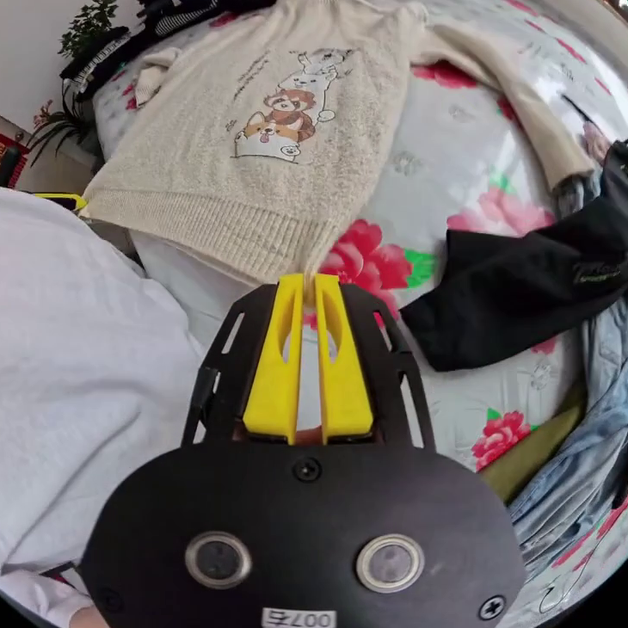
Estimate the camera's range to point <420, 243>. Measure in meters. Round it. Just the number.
0.22

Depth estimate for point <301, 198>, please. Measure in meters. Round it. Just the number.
0.24

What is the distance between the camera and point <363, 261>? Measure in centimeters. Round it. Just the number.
23

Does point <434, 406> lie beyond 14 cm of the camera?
Yes.

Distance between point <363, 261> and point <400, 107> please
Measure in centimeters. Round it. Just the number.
23

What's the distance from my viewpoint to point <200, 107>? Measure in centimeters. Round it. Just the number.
29

